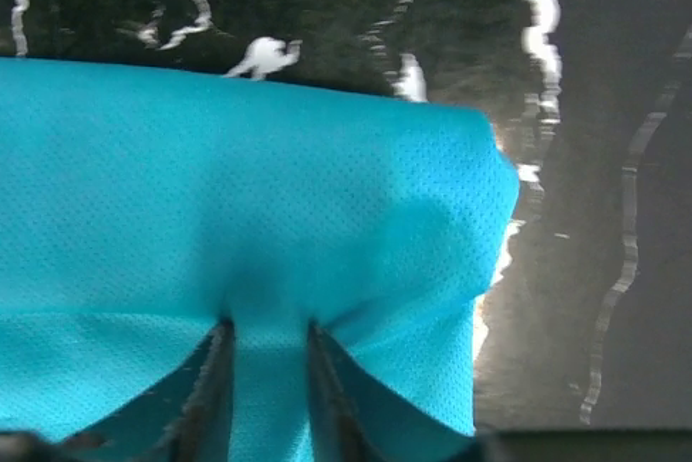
- the teal cloth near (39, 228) left-right relation to gripper: Left.
- depth to the teal cloth: 0.131 metres.
